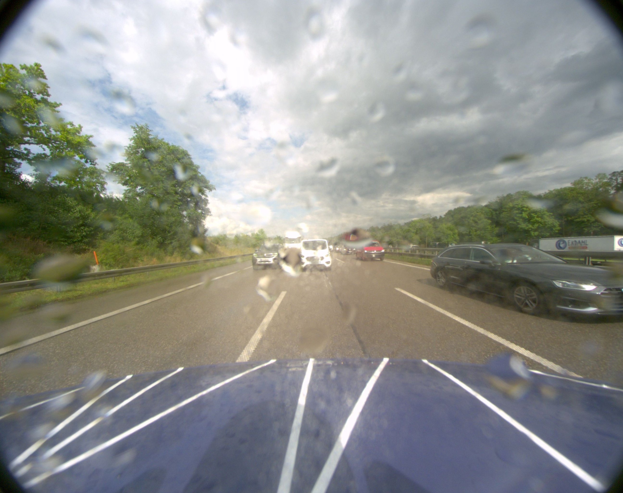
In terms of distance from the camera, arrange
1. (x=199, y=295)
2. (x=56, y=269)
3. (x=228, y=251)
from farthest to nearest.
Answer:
(x=228, y=251) > (x=56, y=269) > (x=199, y=295)

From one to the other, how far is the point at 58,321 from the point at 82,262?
8.81 metres

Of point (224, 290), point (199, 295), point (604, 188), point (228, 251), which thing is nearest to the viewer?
point (199, 295)

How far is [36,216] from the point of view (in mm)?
10885

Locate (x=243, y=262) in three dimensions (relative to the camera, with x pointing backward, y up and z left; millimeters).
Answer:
(-25341, -1522, 8009)

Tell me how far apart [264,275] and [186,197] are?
1489cm

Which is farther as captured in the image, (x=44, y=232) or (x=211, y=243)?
(x=211, y=243)

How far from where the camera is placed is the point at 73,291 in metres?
8.16

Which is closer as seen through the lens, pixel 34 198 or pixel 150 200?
pixel 34 198

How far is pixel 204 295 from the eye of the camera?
780cm

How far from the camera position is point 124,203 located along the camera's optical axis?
853 inches

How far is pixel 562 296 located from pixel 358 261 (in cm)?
1687

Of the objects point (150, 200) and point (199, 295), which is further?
point (150, 200)

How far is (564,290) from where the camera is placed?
4056mm

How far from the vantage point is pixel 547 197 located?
67265 millimetres

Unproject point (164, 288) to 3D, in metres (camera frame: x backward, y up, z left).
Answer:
(-9.42, -1.72, 6.37)

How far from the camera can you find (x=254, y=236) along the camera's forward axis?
254ft

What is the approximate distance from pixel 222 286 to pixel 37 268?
781cm

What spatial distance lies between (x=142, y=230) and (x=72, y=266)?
594 cm

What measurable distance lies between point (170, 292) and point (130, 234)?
423 inches

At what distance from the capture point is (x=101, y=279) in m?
8.64

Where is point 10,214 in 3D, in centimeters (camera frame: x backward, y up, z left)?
(-1018, 158, 1406)

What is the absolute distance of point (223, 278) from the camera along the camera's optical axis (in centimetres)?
1195
